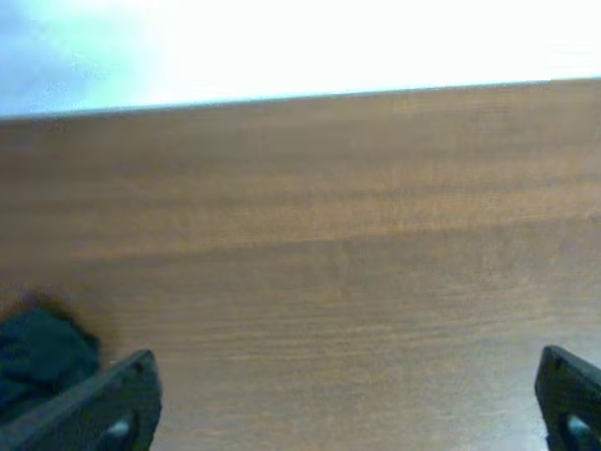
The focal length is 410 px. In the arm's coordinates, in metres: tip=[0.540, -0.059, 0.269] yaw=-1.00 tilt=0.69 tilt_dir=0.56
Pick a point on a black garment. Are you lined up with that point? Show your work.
Black garment: pixel (20, 362)
Where the gripper would land if lowered straight down: (346, 335)
Gap right in the picture ~ -0.273 m
Gap up in the picture ~ -0.025 m
Picture right, in the arm's axes = (cos(yaw), sin(yaw)) = (cos(-1.00), sin(-1.00)) = (0.540, -0.841)
Picture up, in the arm's axes = (-sin(yaw), cos(yaw)) = (0.841, 0.540)
Move = gap right * picture right + gap up * picture up = -0.273 * (0.540, -0.841) + (-0.025) * (0.841, 0.540) = (-0.168, 0.216) m
New position = tip + move = (0.540, -0.059) + (-0.168, 0.216) = (0.372, 0.157) m
Length of the move = sqrt((-0.168)**2 + 0.216**2) = 0.274 m
Lined up (within 0.02 m)? 0.274 >= 0.02, so no
